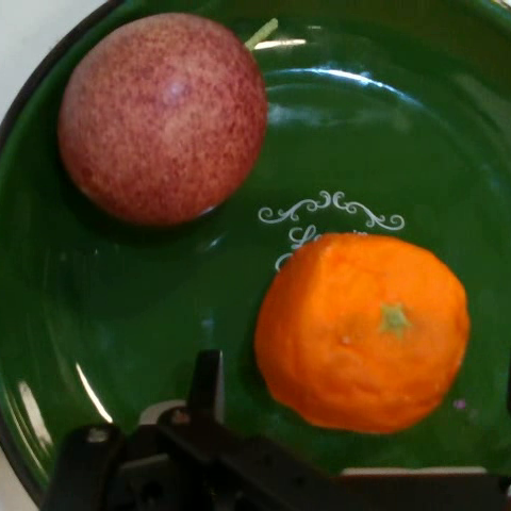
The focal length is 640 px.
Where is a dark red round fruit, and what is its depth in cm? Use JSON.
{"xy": [164, 111], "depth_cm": 18.1}
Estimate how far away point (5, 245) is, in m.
0.20
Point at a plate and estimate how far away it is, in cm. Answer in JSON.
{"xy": [427, 127], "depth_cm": 24.8}
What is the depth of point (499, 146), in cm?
24.5
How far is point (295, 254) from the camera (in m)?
0.21
